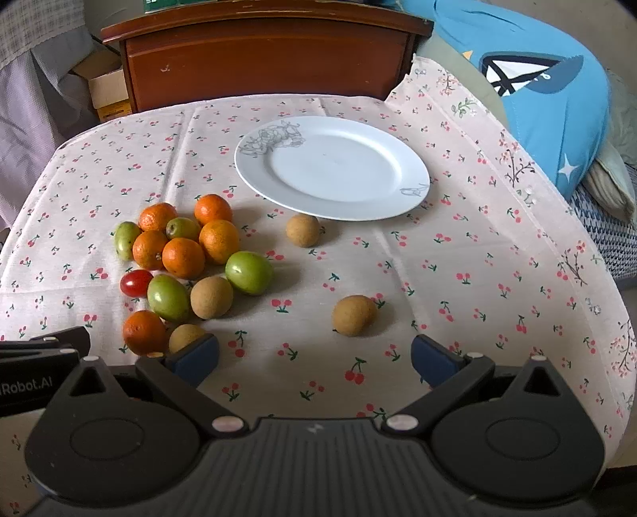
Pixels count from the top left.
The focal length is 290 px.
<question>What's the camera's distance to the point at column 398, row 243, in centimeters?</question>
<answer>25.3</answer>
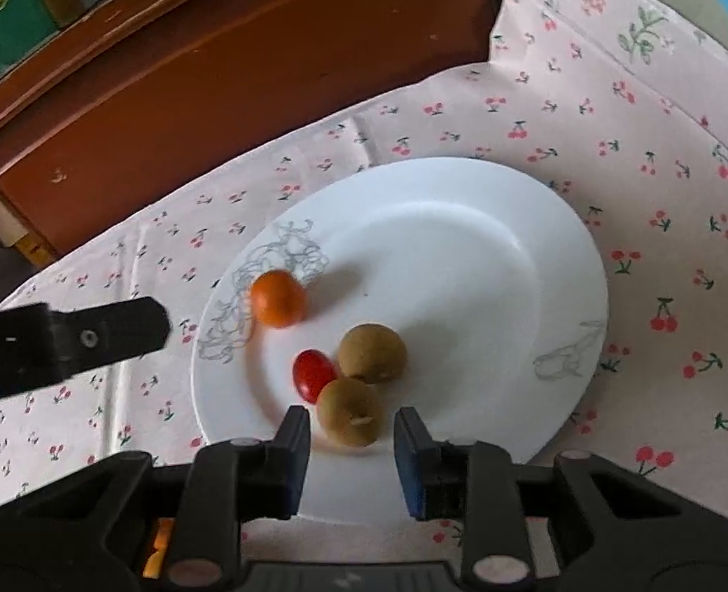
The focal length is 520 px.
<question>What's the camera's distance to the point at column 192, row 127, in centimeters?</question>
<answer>37.0</answer>
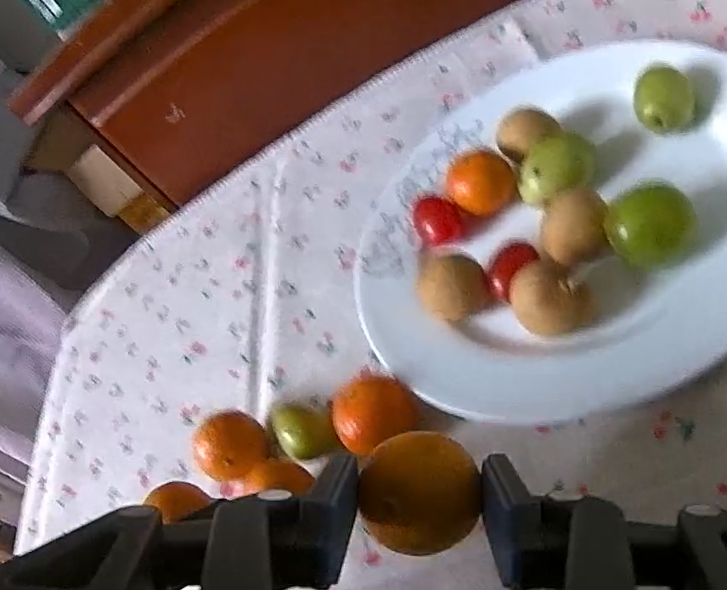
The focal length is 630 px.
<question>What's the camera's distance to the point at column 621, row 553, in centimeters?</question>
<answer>7.3</answer>
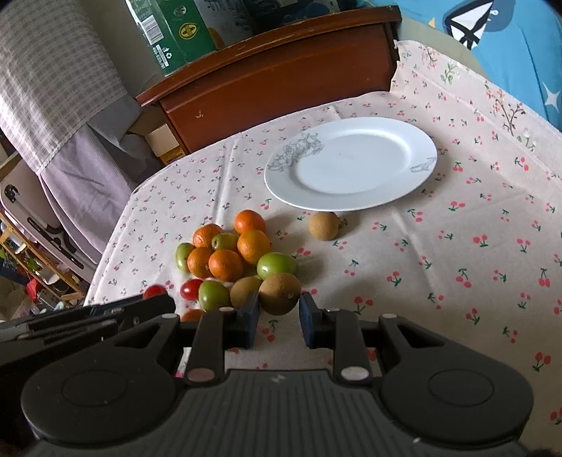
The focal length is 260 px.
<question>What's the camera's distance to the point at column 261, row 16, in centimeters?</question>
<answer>49.0</answer>
